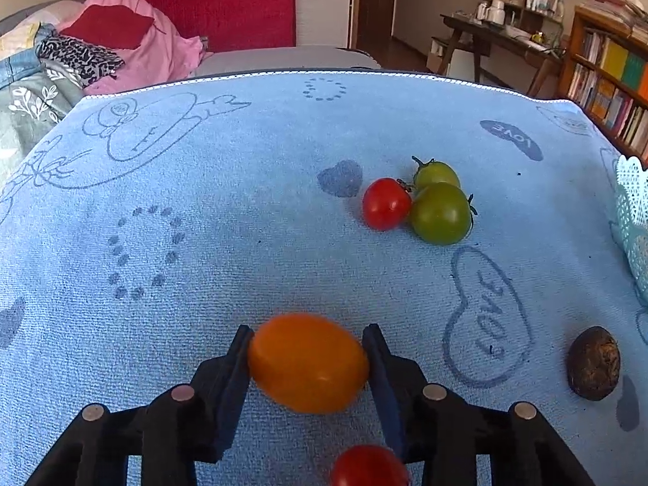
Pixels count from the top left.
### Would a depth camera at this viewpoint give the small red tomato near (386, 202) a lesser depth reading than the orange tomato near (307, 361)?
no

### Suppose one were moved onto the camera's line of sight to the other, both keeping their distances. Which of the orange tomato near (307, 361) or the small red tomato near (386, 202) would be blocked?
the small red tomato

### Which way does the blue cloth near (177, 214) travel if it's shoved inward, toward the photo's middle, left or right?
right

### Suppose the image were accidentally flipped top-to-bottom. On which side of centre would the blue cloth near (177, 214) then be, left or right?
left

